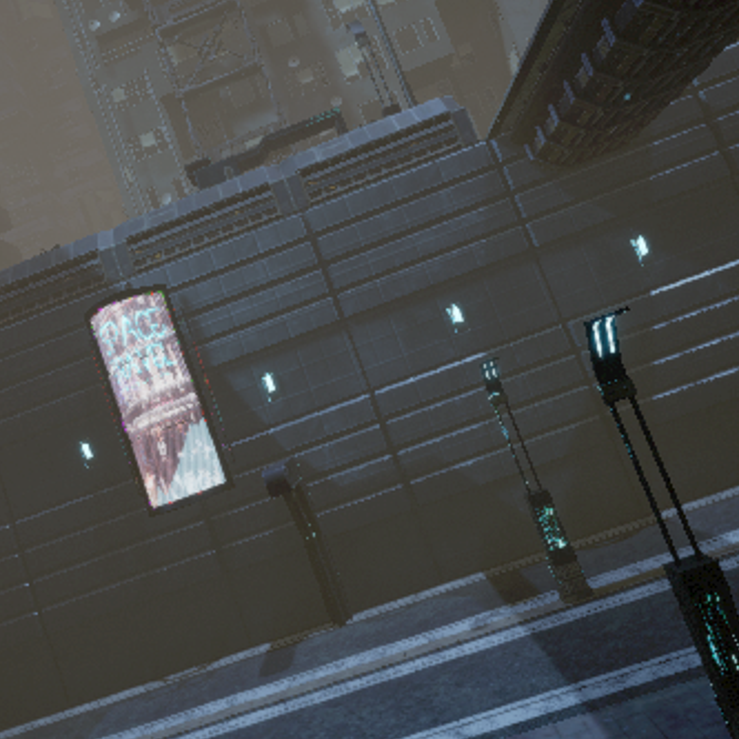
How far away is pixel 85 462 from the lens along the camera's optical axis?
21.5m

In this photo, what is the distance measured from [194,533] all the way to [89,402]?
5231 mm

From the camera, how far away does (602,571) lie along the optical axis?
59.7 ft

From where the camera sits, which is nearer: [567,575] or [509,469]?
[567,575]

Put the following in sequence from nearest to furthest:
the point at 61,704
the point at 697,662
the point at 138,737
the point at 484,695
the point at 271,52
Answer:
1. the point at 697,662
2. the point at 484,695
3. the point at 138,737
4. the point at 61,704
5. the point at 271,52

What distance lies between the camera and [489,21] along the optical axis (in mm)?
39634

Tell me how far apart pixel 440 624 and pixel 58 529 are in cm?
1181

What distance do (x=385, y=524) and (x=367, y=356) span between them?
506 centimetres

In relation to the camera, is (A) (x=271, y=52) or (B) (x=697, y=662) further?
(A) (x=271, y=52)

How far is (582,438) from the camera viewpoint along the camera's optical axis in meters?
21.6

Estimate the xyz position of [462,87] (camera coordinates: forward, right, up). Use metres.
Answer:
(41.44, 5.06, 16.21)

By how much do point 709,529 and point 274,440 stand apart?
11.5 m

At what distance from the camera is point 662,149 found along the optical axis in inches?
873

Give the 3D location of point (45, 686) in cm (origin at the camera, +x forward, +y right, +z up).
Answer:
(2105, -1009, -982)

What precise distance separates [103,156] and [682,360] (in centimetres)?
6327

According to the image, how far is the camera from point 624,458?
21.9 m

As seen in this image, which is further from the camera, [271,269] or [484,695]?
[271,269]

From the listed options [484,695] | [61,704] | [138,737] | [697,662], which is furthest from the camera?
[61,704]

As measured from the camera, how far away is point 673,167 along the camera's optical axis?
73.4 feet

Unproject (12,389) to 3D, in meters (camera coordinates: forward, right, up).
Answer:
(21.32, -11.47, -0.64)

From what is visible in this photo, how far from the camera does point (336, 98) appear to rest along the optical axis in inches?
1425

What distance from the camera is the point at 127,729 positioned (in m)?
17.6

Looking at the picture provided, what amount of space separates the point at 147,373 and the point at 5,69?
62062mm
